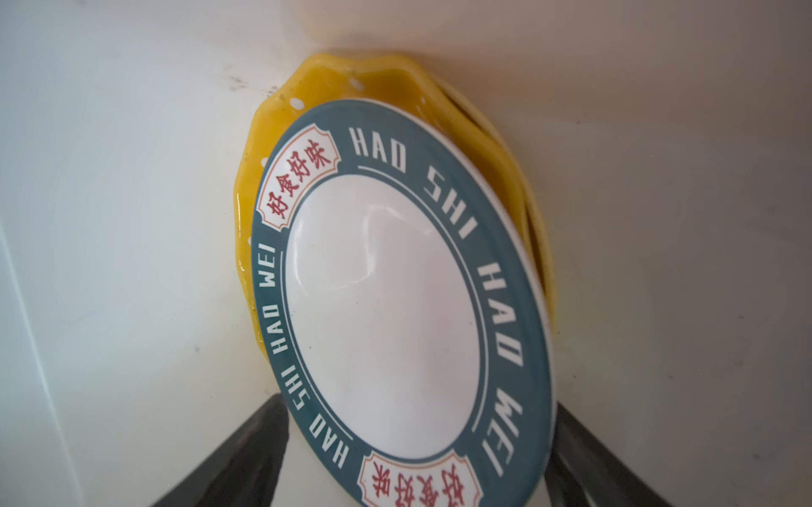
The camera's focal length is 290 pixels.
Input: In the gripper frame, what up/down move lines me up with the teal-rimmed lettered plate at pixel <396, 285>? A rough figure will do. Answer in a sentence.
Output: The up/down offset of the teal-rimmed lettered plate at pixel <396, 285> from the tool axis, in the gripper's frame, is 0.02 m up.
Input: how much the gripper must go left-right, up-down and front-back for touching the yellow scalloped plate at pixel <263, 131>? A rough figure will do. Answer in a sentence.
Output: The three-part move needed to put the fingertips on the yellow scalloped plate at pixel <263, 131> is 0.08 m left, 0.07 m up and 0.10 m forward.
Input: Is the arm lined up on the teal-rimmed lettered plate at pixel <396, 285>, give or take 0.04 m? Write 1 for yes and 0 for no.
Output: 1
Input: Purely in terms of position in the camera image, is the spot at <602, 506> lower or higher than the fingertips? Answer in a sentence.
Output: The spot at <602, 506> is lower in the camera image.
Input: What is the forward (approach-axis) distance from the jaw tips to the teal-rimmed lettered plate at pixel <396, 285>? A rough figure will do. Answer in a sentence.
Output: The teal-rimmed lettered plate at pixel <396, 285> lies ahead of the gripper tips, along the gripper axis, by 0.04 m.
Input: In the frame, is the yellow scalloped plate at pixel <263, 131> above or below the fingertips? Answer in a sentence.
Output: The yellow scalloped plate at pixel <263, 131> appears above the fingertips in the frame.
